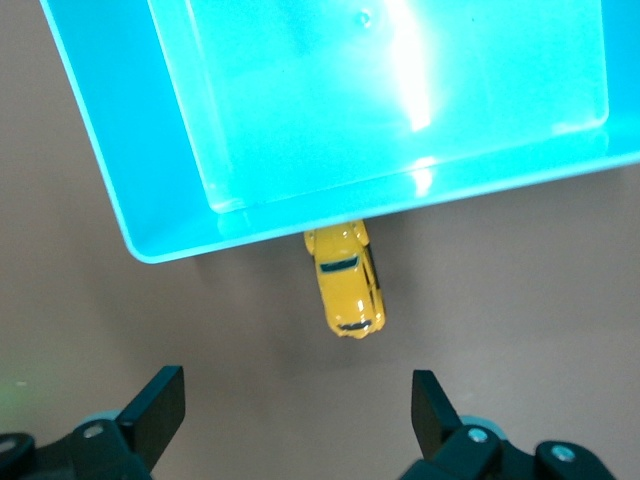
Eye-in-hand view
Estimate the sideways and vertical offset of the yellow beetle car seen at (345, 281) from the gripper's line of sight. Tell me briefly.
Approximately 0.027 meters right and 0.024 meters up.
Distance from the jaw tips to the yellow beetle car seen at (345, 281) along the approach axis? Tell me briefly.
0.124 meters from the fingertips.
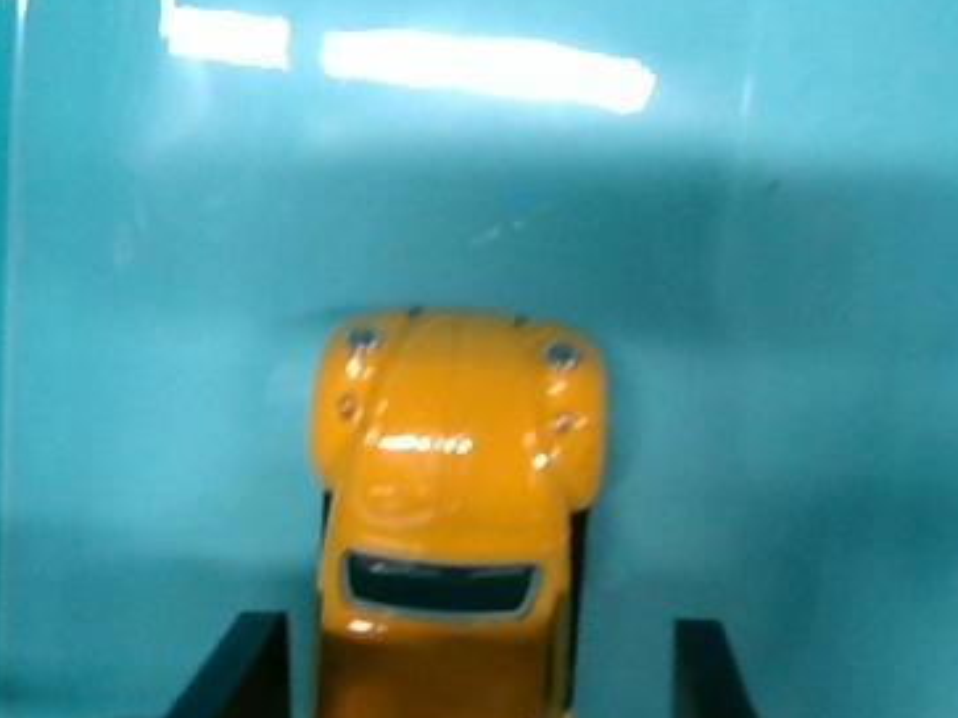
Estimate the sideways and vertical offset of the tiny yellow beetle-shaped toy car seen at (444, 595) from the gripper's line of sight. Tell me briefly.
Approximately 0.005 meters left and 0.020 meters up.
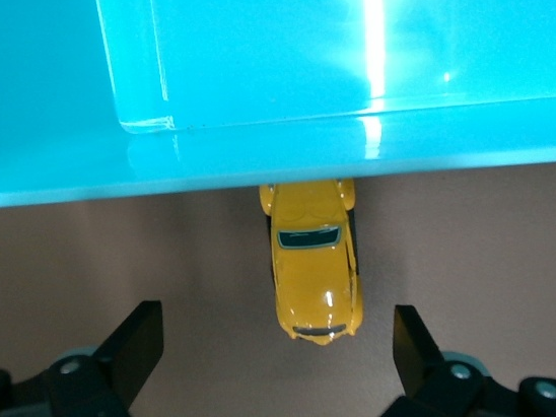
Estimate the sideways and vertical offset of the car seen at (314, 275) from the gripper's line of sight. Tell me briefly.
Approximately 0.015 meters right and 0.012 meters up.
